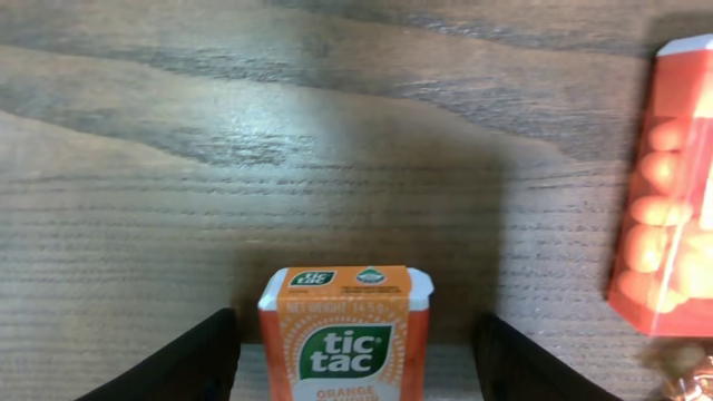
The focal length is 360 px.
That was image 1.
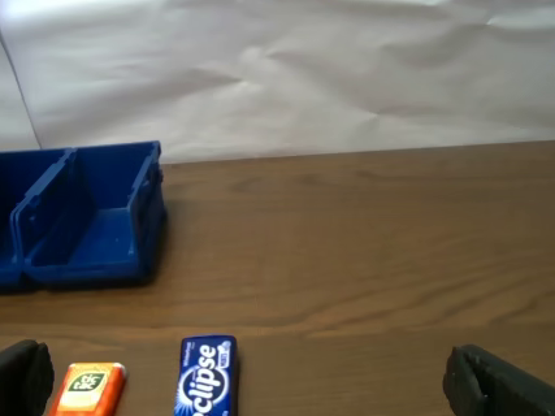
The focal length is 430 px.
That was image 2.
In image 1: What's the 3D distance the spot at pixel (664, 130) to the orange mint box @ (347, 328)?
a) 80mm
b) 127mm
a) 80mm
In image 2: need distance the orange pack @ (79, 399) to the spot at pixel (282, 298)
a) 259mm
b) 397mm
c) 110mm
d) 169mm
d) 169mm
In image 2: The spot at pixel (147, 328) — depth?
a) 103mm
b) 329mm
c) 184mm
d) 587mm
b) 329mm
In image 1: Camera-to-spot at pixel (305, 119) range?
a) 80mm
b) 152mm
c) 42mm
a) 80mm
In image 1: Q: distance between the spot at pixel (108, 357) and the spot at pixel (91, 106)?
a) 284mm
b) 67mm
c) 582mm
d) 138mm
b) 67mm
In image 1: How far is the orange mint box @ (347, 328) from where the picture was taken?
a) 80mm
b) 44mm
a) 80mm
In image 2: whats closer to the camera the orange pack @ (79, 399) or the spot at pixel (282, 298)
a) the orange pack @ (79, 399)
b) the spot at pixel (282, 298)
a) the orange pack @ (79, 399)
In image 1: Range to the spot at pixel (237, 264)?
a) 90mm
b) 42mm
a) 90mm
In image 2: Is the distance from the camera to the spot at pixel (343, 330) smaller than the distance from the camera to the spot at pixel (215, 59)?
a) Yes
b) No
a) Yes
